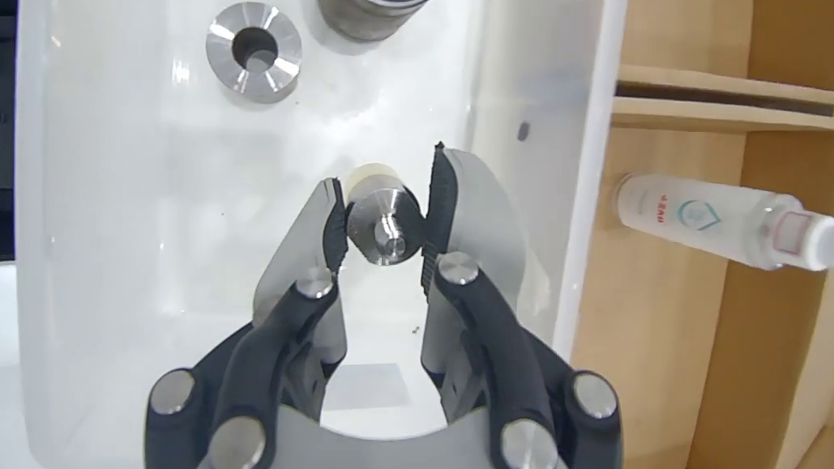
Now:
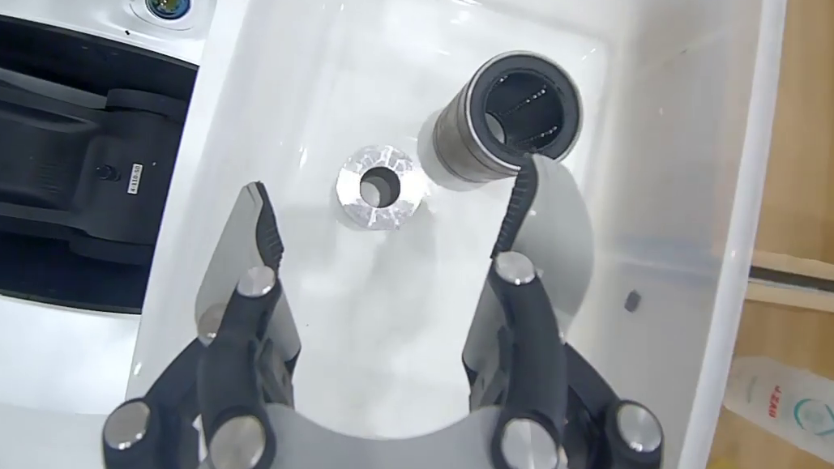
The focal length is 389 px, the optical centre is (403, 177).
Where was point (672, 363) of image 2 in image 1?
[558, 175]
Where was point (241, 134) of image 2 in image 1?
[73, 2]
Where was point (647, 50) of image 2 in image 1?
out of view
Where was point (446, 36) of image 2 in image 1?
out of view
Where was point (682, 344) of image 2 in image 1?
[565, 156]
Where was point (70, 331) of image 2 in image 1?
[4, 284]
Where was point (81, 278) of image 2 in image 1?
out of view
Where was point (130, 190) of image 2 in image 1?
hidden
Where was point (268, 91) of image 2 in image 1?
out of view
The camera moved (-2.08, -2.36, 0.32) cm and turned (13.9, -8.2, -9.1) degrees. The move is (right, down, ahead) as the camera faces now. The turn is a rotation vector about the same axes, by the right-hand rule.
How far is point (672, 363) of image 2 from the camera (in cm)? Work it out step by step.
Same point in image 1: (558, 175)
Lens distortion: too large to triangulate
Depth by eye: about 14.5 cm
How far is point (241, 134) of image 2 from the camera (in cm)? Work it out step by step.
Same point in image 1: (73, 2)
Lens distortion: too large to triangulate
Depth by eye: about 14.5 cm
